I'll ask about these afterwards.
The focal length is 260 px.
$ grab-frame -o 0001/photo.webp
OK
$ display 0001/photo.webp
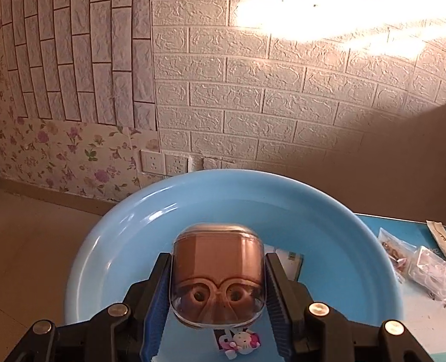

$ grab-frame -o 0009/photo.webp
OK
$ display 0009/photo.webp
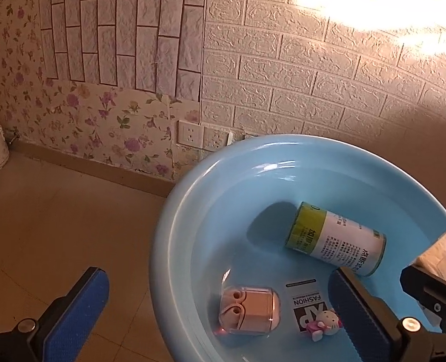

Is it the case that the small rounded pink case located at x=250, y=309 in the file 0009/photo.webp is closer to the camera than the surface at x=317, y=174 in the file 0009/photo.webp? yes
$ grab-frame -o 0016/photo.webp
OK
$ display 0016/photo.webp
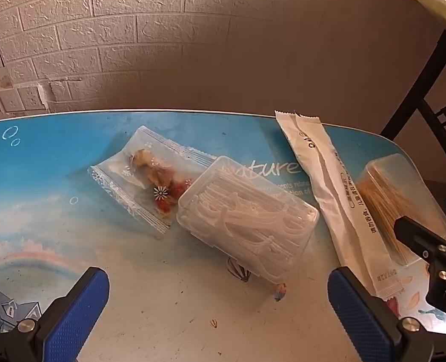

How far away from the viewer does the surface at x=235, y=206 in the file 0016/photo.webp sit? 0.160 m
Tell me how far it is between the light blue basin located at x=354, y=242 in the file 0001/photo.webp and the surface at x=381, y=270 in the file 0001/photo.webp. 0.041 m
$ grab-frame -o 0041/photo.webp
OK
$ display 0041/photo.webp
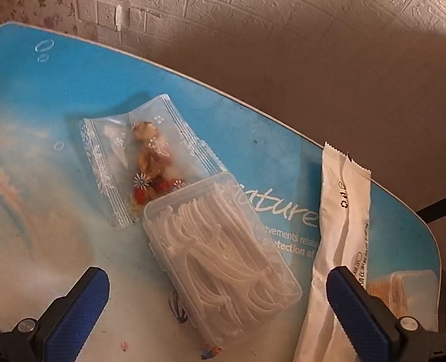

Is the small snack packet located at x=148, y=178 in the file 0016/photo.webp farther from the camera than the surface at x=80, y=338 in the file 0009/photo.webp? yes
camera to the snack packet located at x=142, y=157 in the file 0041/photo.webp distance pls 0.146 m
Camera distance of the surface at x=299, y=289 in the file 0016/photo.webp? 0.150 m
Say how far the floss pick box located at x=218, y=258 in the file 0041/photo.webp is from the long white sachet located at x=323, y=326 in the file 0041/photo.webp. 0.077 m
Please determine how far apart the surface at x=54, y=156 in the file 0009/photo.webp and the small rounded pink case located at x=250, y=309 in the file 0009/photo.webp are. 1.283 m
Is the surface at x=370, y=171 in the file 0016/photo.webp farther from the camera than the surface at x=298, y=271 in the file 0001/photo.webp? no
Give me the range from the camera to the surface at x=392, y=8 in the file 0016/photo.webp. 0.410 m
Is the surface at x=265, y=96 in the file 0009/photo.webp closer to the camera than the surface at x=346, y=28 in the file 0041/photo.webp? no
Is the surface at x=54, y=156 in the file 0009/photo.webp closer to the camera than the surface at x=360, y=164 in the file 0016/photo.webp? no
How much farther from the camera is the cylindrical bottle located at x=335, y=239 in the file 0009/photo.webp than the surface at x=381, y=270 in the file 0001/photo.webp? 0.035 m
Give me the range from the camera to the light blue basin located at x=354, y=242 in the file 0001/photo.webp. 0.215 m
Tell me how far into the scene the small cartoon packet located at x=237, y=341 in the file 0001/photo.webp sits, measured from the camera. 0.197 m
